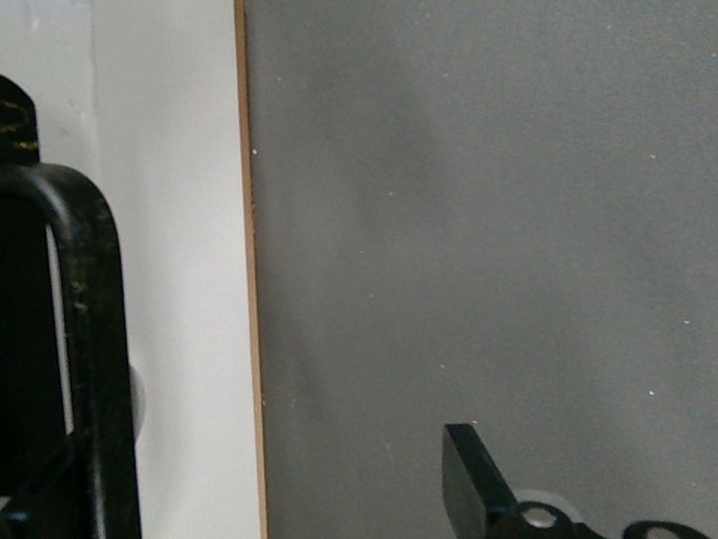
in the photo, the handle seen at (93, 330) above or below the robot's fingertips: Above
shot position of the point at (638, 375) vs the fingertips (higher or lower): Higher
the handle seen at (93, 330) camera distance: 12cm
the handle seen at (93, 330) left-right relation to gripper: Left
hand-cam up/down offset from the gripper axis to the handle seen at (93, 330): Up: 5cm
